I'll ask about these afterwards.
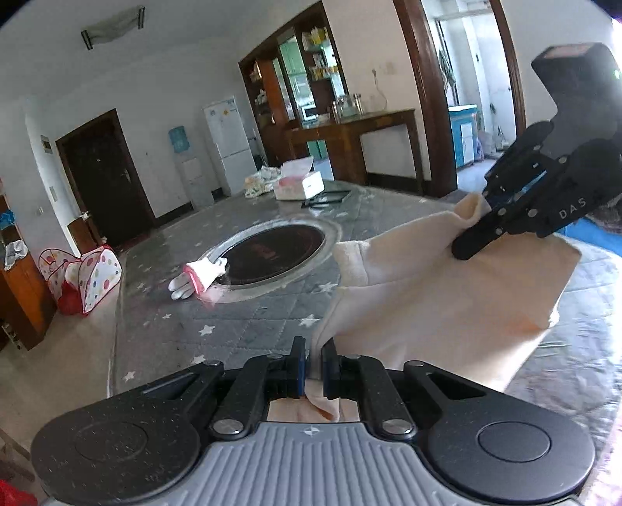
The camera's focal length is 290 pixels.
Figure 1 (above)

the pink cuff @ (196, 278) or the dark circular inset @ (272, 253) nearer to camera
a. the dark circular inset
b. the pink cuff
b. the pink cuff
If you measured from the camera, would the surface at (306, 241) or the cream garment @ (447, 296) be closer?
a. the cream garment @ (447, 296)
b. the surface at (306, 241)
a. the cream garment @ (447, 296)
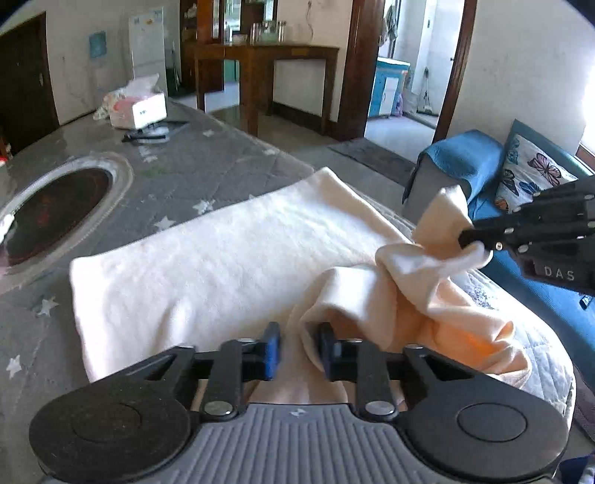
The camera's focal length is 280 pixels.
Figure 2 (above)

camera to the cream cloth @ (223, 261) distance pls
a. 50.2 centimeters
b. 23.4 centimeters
b. 23.4 centimeters
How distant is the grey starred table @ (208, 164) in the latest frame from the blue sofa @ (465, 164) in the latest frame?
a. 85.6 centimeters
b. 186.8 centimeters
a. 85.6 centimeters
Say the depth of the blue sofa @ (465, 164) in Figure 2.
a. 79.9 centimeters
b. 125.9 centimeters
a. 79.9 centimeters
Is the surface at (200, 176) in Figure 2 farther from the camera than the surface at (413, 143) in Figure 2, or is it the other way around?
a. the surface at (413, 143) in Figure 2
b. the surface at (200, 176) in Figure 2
a. the surface at (413, 143) in Figure 2
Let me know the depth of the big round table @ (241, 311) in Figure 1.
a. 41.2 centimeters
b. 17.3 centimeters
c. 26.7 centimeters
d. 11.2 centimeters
a. 41.2 centimeters
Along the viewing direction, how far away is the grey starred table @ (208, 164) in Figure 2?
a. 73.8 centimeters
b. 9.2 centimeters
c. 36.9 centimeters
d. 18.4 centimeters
c. 36.9 centimeters
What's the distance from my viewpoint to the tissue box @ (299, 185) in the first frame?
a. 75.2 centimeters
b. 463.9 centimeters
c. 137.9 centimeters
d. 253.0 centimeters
a. 75.2 centimeters
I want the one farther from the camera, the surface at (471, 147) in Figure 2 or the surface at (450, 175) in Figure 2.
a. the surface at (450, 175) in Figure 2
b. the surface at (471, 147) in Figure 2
b. the surface at (471, 147) in Figure 2
